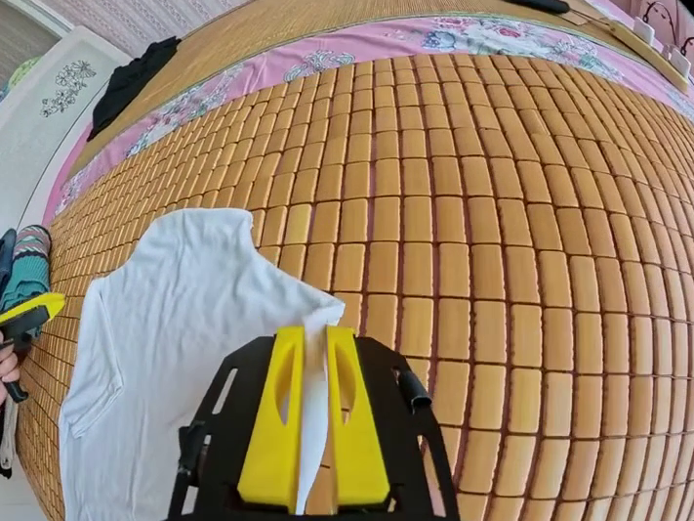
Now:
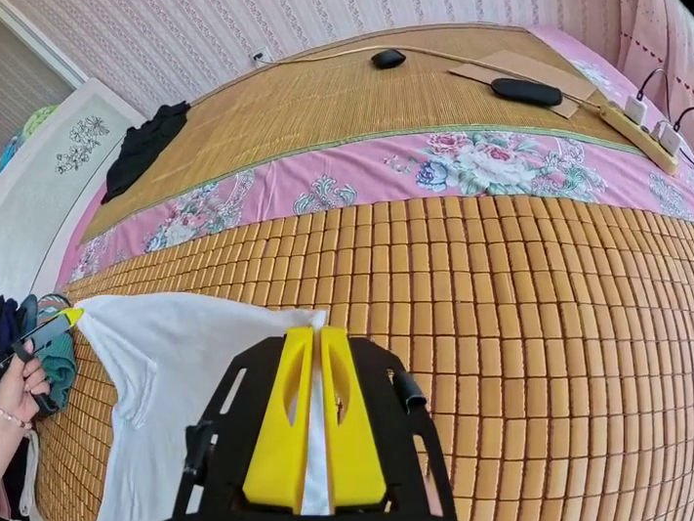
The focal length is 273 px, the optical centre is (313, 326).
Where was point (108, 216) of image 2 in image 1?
[93, 148]
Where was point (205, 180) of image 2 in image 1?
[191, 84]
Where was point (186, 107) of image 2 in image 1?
[177, 41]
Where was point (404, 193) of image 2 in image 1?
[409, 52]
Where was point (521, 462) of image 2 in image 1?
[599, 315]
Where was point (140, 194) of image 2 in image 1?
[124, 118]
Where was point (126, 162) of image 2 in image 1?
[113, 97]
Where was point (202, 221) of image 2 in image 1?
[185, 114]
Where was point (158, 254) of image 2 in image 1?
[137, 156]
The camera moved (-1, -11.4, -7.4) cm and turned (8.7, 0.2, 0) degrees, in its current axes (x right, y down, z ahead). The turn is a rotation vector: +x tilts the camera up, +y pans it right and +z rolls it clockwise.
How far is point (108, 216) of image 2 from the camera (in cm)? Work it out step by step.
Match in image 1: (93, 148)
Lens distortion: too large to triangulate
Estimated depth ≈ 84.1 cm
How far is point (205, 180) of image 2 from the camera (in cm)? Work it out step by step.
Match in image 1: (191, 84)
Lens distortion: too large to triangulate
Estimated depth ≈ 58.6 cm
